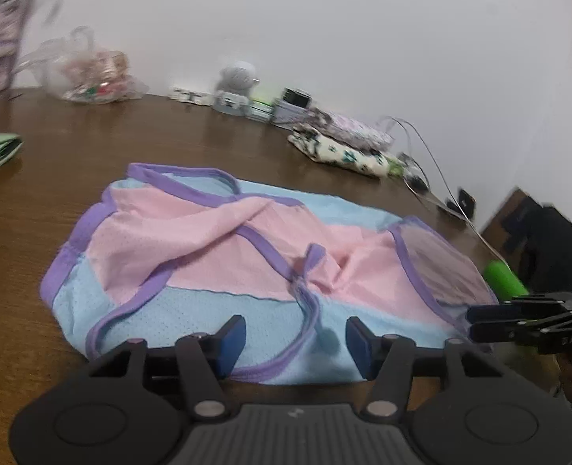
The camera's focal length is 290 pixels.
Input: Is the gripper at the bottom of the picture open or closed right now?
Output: The gripper looks open, with its two blue-tipped fingers held apart.
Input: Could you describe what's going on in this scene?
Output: A crumpled pink and light blue fabric item with purple edging lies on a brown wooden table, with a gripper in front of it. Behind it are a clear plastic bag, a patterned bundle and some small objects near a pale wall. Part of another dark mechanical device shows at the right edge.
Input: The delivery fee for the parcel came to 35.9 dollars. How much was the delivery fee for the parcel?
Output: The delivery fee was 35.9 dollars.
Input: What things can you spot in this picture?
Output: I can see a pink and blue fabric item with purple trim, a brown table, a clear plastic bag, a patterned bundle, some cables, small objects at the back, a bright green object and black robotic parts.
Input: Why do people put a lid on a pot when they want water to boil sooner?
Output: A lid traps heat and steam, so the water warms up faster.
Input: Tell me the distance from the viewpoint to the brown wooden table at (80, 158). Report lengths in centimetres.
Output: 25.8
